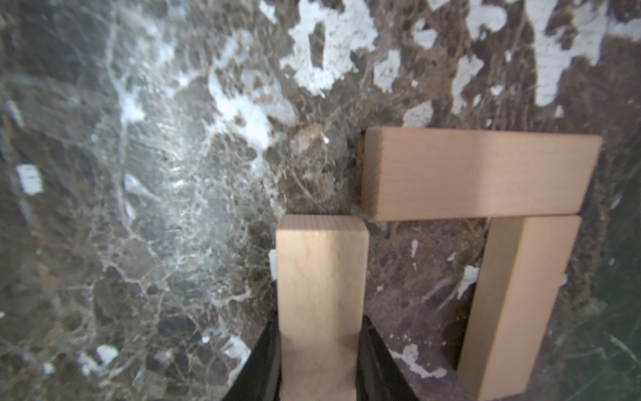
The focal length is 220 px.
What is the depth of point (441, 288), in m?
0.108
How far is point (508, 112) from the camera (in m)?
0.091
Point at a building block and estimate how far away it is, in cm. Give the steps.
Position in the image: (321, 271)
Opposite edges: (277, 307), (363, 307)
Apparent size = 363 - 277 = 86 px
Actual size ≈ 3.0 cm
Depth = focal length · actual size / apparent size = 220 · 3.0 / 86 = 7.7 cm
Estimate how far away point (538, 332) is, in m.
0.106
